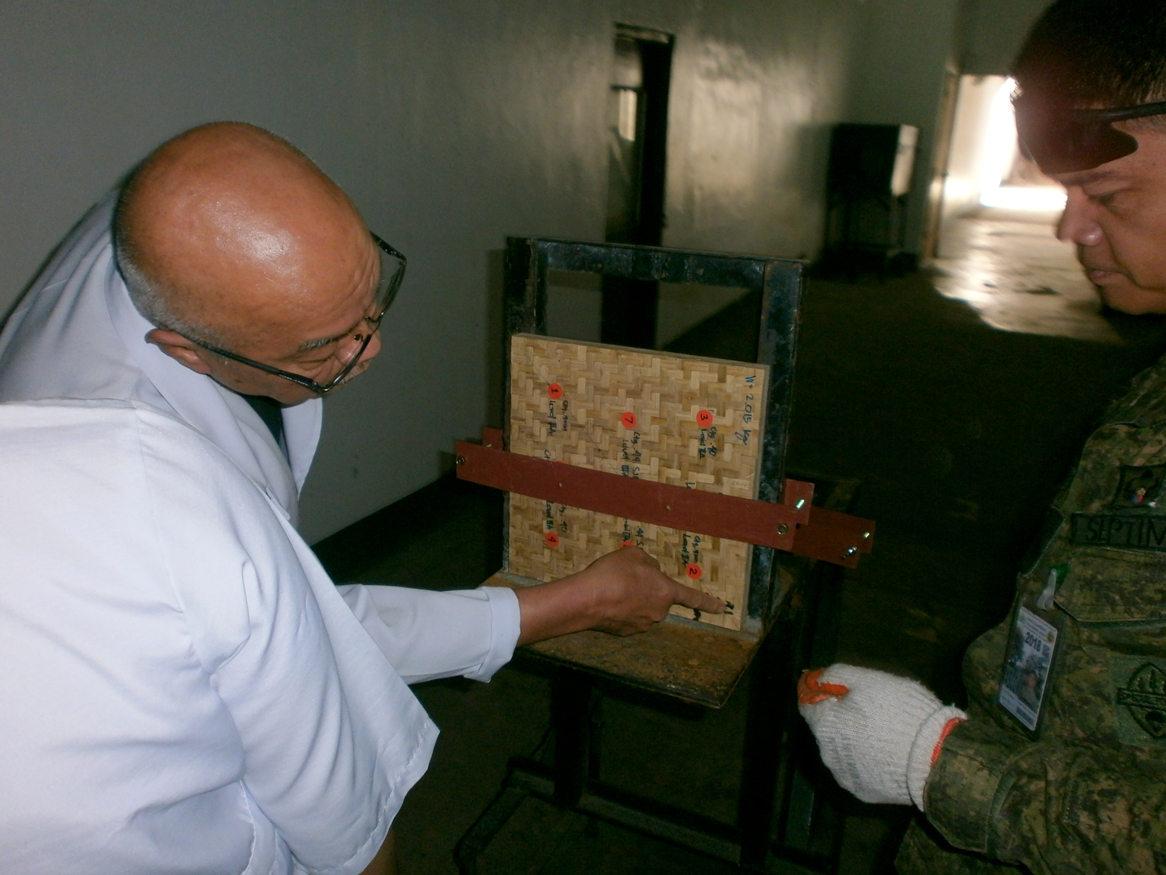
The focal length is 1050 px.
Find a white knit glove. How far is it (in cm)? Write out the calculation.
Location: (876, 730)
Endpoints: (802, 676), (929, 770)
Span in pixels = √((929 − 802)² + (770 − 676)²) = 158 px
True span ≈ 13.1 cm
Distance from the camera = focal length × true span ÷ span in pixels = 1050 × 13.1 ÷ 158 = 87.1 cm
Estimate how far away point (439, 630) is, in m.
0.968
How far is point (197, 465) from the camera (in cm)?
72.4
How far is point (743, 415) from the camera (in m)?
0.963
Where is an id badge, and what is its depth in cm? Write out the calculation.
Location: (1031, 657)
Endpoints: (1020, 725), (1050, 568)
Span in pixels = √((1050 − 1020)² + (725 − 568)²) = 160 px
True span ≈ 12.8 cm
Distance from the camera = focal length × true span ÷ span in pixels = 1050 × 12.8 ÷ 160 = 84.0 cm
